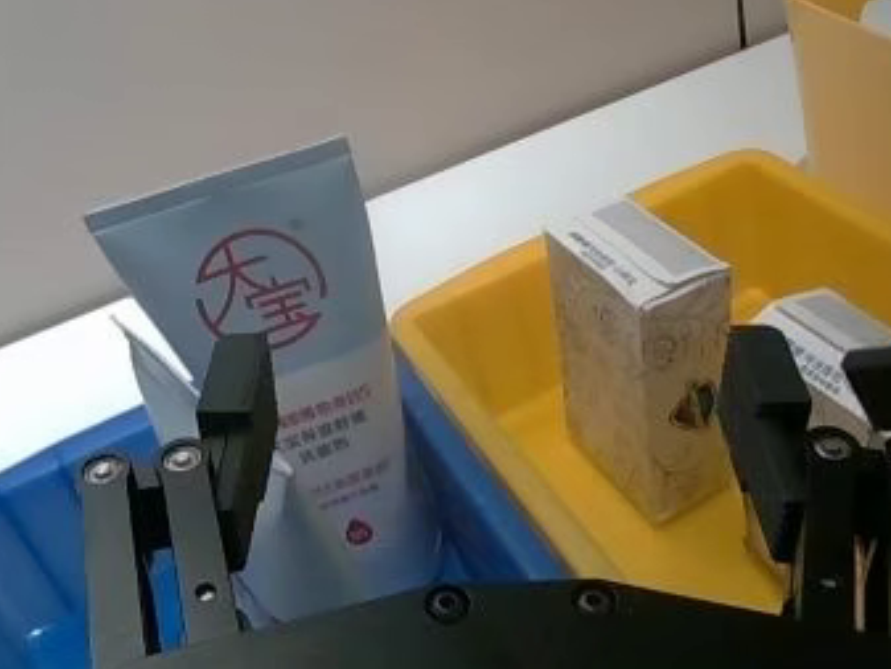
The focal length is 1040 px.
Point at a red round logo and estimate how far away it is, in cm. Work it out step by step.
Pixel: (257, 276)
Edges: (200, 272), (324, 299)
Apparent size = sqrt((324 - 200)^2 + (299 - 272)^2) = 127 px
Physical size: about 3.2 cm
Depth = focal length * physical size / apparent size = 1040 * 3.2 / 127 = 26.2 cm
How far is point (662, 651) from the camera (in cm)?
11.8
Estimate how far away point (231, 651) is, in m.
0.12
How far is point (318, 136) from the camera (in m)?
0.57
